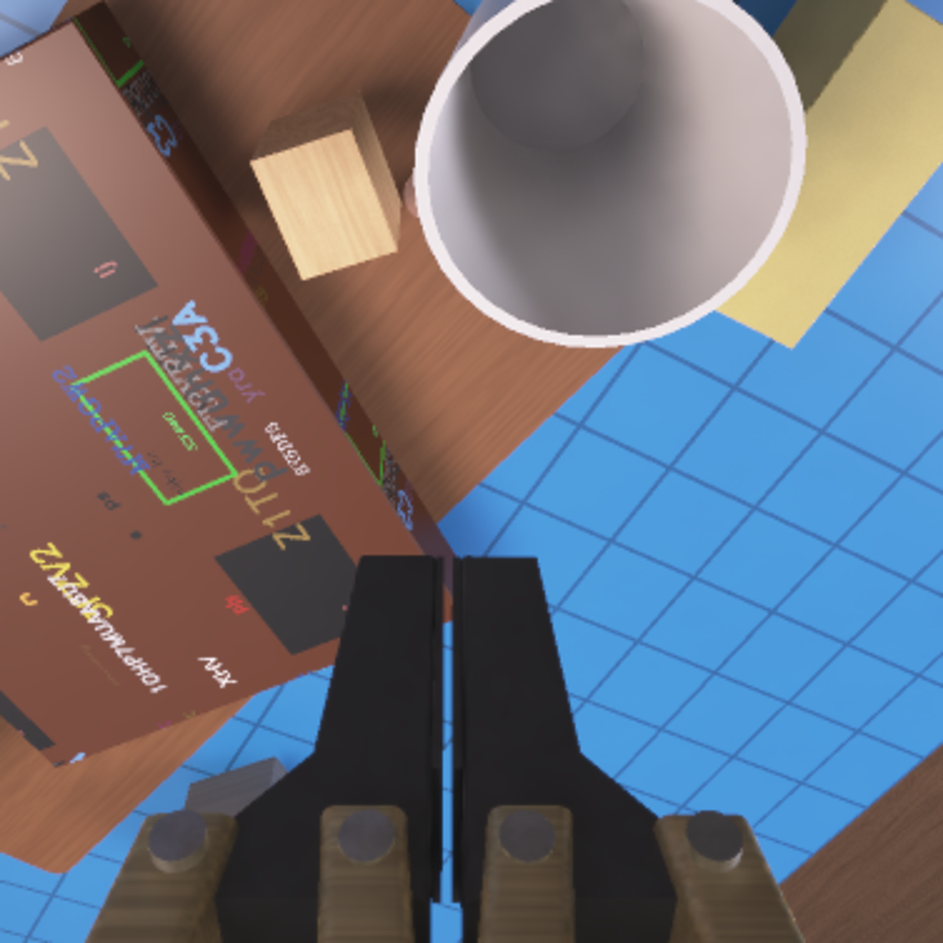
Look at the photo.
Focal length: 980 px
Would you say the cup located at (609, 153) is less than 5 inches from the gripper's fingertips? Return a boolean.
false
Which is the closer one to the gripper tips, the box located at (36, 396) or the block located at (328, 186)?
the block
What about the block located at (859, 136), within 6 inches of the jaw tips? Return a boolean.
false
